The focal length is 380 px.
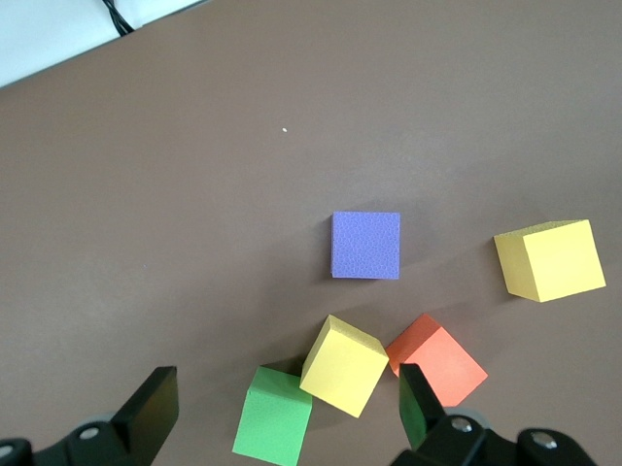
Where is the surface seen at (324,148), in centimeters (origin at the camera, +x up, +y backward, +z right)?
(9.1, -39.7, 1.1)

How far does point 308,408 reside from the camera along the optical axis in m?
0.342

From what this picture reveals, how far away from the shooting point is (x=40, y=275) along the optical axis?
15.95 inches

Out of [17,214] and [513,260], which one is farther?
[17,214]

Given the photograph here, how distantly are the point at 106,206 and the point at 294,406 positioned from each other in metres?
0.285

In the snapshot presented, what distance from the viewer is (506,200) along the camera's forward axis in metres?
0.392

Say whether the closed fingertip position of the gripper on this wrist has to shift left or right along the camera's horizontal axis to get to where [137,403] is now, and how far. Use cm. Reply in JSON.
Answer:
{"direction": "left", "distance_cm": 4.5}

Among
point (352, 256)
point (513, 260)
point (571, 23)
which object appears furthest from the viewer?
point (571, 23)

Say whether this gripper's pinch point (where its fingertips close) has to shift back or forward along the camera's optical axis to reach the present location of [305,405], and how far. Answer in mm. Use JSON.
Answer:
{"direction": "forward", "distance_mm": 178}

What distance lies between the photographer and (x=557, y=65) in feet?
1.277

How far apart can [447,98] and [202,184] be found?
27.4 cm

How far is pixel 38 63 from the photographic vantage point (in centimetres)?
40.1

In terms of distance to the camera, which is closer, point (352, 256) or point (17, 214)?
point (352, 256)

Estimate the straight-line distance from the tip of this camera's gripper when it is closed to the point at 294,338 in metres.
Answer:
0.242

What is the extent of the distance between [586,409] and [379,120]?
37.2cm

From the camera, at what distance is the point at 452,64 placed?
0.392m

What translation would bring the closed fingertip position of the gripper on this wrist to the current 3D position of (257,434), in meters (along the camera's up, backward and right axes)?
(-0.124, -0.179, -0.041)

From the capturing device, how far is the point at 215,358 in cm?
40.2

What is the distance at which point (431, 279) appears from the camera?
0.396 metres

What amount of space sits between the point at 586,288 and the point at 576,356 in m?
0.104

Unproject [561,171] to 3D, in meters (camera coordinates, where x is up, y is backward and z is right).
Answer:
(0.066, -0.390, 0.259)

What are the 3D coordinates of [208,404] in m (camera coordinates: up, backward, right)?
(-0.183, -0.403, -0.113)

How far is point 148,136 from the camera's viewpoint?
0.401 meters

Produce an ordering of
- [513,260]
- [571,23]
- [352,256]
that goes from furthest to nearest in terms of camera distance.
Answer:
[571,23] > [513,260] > [352,256]

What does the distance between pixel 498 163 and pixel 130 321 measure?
16.75 inches

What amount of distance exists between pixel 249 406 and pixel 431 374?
0.168 metres
